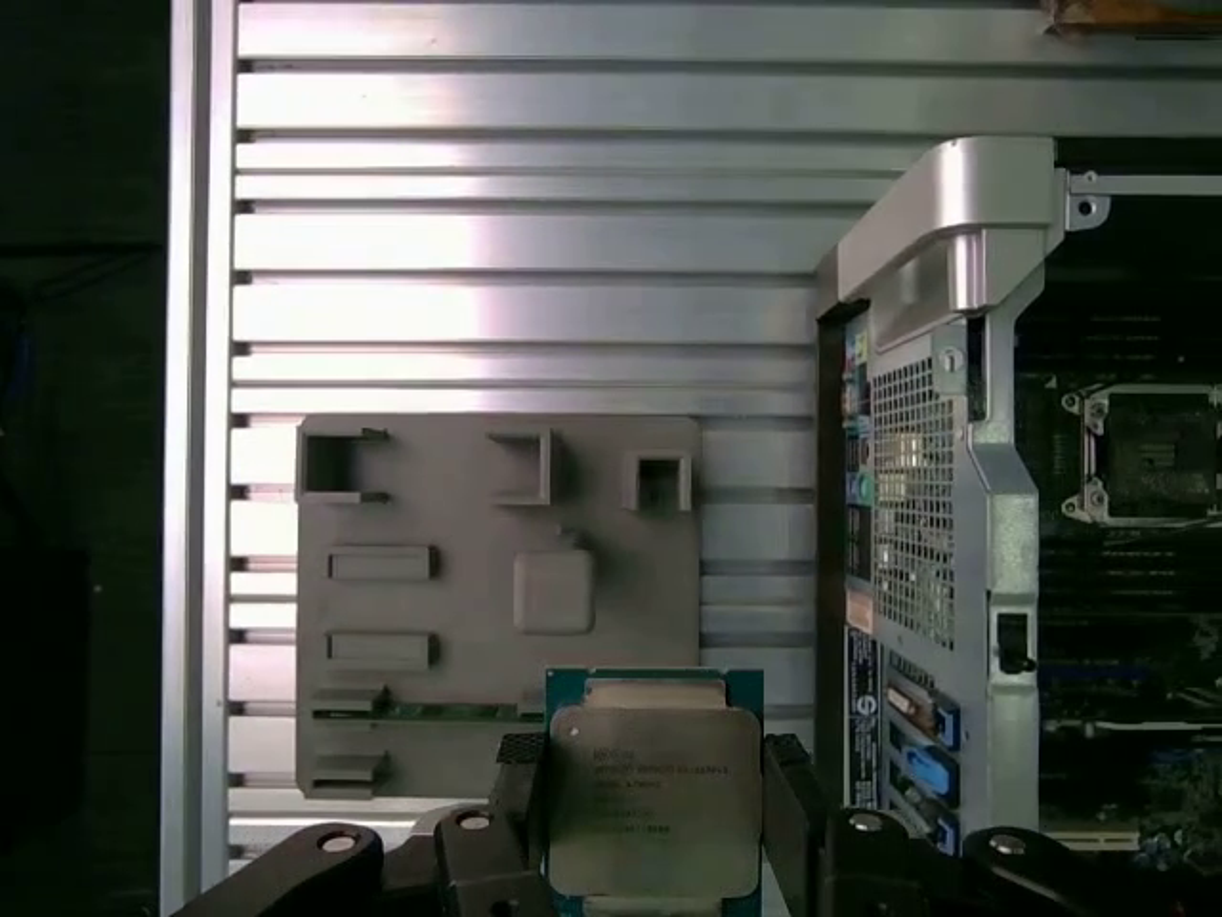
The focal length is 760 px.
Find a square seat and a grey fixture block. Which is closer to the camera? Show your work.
Square seat: pixel (550, 587), depth ≈ 27.1 cm
Grey fixture block: pixel (495, 572), depth ≈ 41.0 cm
Depths: 27.1 < 41.0
Answer: square seat
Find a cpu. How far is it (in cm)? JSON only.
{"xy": [646, 795], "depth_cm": 15.0}
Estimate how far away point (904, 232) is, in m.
0.28
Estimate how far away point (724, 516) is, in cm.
41.7
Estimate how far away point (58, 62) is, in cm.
126.8
